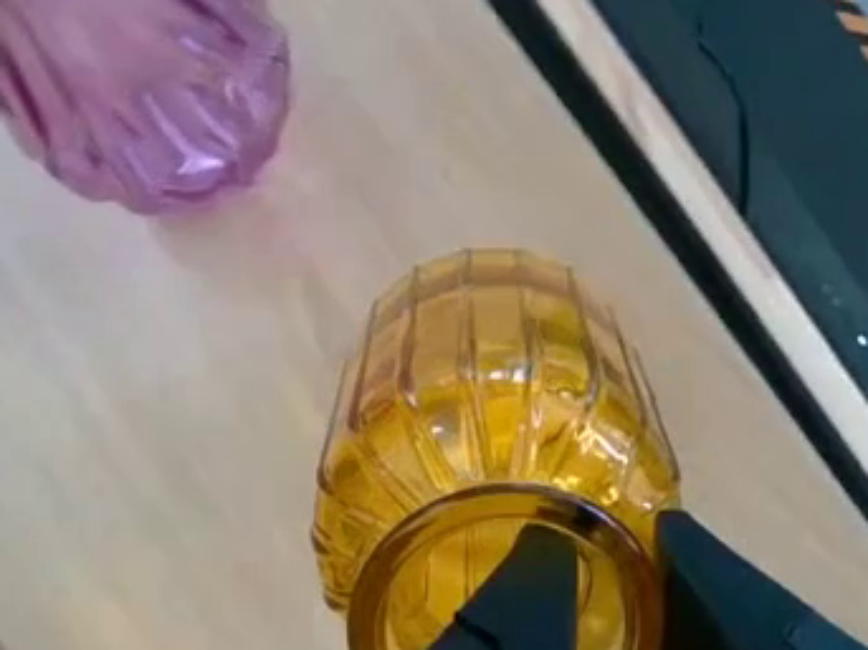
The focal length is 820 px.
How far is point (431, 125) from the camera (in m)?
0.21
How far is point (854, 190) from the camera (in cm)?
121.4
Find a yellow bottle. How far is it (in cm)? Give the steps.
Pixel: (497, 436)
Edges: (320, 467), (666, 508)
Size in pixels = sqrt((666 - 320)^2 + (508 - 467)^2) = 348 px
Physical size: about 4.6 cm
Depth = focal length * physical size / size in pixels = 820 * 4.6 / 348 = 10.8 cm
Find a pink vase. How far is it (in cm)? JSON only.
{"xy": [130, 59], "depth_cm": 14.9}
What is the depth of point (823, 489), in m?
0.22
